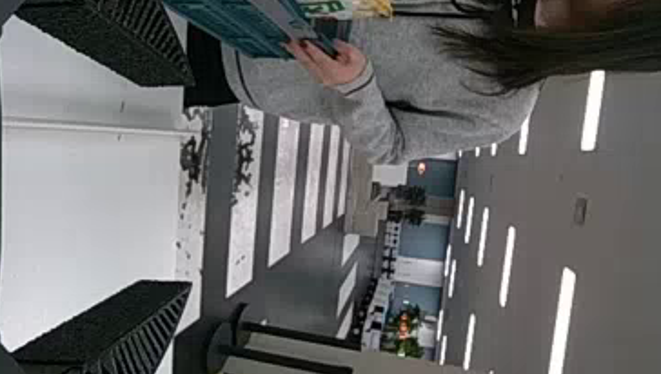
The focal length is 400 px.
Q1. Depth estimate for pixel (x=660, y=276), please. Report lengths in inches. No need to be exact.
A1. Looks like 97 inches.

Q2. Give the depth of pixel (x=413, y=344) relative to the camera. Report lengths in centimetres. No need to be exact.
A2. Looks like 1061 centimetres.

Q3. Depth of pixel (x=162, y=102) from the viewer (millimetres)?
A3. Its depth is about 612 millimetres.

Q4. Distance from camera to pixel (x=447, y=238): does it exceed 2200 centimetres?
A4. Nope

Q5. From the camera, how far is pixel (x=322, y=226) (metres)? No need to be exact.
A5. Approximately 5.07 metres.

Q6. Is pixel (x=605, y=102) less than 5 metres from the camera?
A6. Yep

